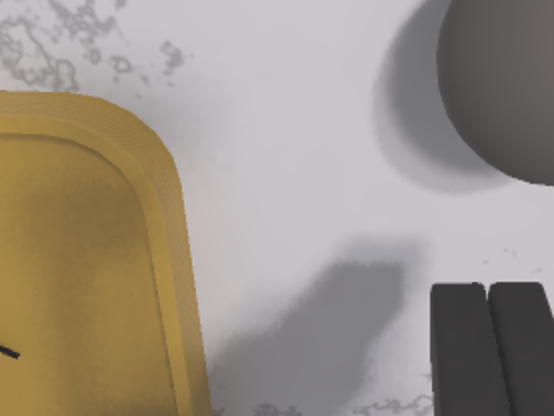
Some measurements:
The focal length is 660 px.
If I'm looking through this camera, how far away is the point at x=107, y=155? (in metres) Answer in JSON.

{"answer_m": 0.215}

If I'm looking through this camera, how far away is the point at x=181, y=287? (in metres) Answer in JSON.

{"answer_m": 0.247}

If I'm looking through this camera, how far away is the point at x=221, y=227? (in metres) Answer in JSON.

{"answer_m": 0.248}

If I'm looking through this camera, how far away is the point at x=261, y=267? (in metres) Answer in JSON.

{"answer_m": 0.254}

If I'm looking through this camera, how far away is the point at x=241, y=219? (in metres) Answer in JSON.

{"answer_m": 0.245}

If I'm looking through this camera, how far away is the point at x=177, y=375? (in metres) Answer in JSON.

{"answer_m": 0.259}

